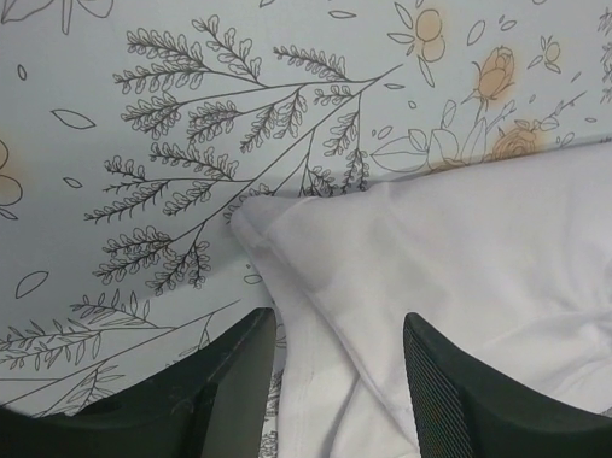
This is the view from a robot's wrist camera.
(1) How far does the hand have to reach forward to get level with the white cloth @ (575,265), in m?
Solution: 0.080 m
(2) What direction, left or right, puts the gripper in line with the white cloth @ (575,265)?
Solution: Right
